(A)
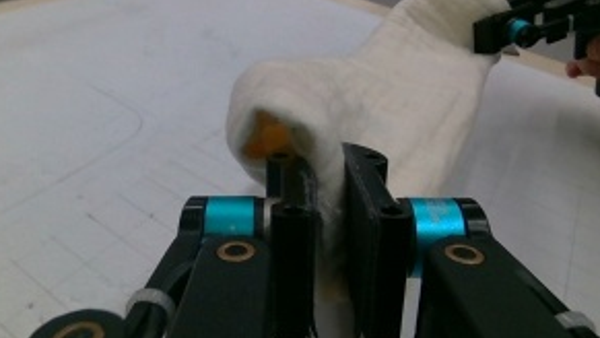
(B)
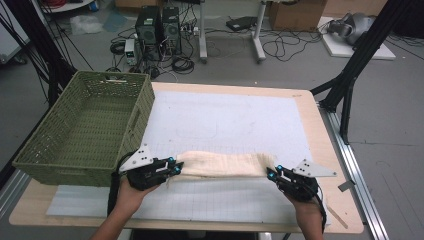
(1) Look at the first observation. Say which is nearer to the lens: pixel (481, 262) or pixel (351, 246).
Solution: pixel (481, 262)
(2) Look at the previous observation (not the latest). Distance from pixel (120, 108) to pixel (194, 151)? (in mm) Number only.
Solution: 69
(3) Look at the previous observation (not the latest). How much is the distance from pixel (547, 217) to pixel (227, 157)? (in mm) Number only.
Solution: 197
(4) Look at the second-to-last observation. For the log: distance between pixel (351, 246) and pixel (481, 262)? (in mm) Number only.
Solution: 29
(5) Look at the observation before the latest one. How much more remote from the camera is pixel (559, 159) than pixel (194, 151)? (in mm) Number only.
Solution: 56
